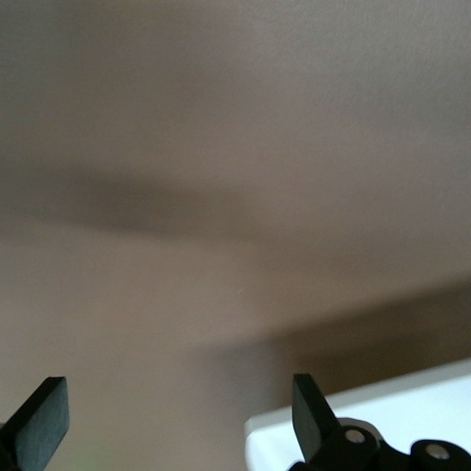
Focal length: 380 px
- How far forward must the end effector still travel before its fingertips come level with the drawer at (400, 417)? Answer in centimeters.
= 9.9
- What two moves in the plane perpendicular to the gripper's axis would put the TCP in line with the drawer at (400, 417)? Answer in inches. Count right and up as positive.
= 5.9, -2.9
